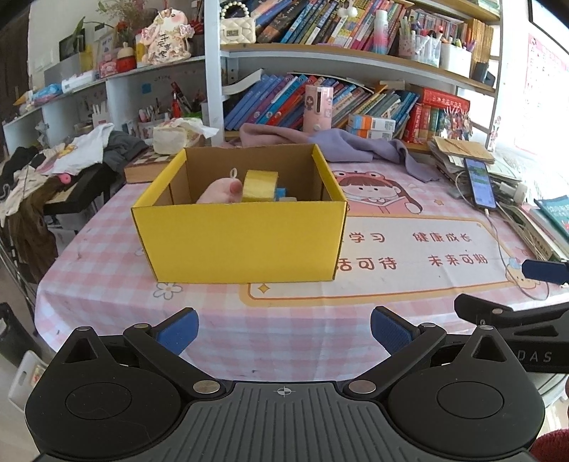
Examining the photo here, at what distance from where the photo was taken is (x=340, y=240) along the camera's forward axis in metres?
0.302

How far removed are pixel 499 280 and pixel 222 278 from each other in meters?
0.443

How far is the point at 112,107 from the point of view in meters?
0.702

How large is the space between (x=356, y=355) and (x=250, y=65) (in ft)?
3.219

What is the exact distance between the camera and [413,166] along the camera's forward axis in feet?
2.197

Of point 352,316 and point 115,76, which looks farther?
point 115,76

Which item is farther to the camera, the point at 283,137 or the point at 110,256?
the point at 283,137

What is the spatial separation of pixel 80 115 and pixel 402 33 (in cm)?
138.3

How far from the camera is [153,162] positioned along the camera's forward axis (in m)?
0.570

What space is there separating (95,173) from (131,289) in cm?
50.3

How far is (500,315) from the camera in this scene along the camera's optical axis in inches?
4.39

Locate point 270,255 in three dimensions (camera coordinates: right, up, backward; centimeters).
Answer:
(-1.8, -1.2, -30.8)

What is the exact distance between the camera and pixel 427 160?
0.770 meters

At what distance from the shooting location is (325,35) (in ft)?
2.004

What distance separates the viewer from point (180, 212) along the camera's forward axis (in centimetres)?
26.4

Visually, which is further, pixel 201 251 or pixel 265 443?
pixel 201 251

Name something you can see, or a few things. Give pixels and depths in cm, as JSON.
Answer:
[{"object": "tape roll", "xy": [259, 185], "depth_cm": 34.7}, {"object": "phone", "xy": [479, 183], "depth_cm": 53.8}, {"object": "pink checked tablecloth", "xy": [106, 269], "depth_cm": 34.2}, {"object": "crowded bookshelf", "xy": [355, 57], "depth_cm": 62.7}, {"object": "pink toy", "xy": [218, 189], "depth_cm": 39.0}, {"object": "open yellow cardboard box", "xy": [242, 242], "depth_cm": 29.3}]

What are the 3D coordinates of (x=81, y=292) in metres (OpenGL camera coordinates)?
(-0.301, -0.069, -0.302)
